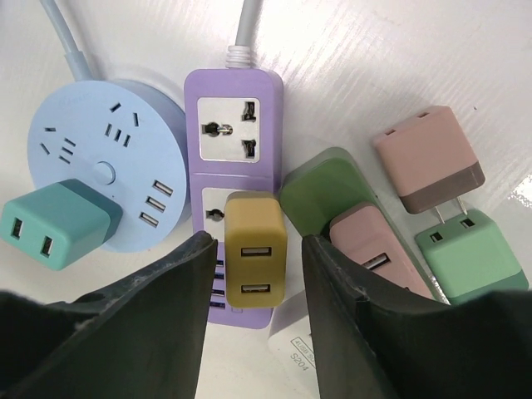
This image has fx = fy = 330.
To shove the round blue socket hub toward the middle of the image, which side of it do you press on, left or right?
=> left
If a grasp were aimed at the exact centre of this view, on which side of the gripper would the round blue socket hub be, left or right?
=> left
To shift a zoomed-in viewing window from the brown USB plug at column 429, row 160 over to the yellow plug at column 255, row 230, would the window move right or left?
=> left
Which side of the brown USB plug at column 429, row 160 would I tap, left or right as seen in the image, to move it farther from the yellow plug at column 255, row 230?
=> left
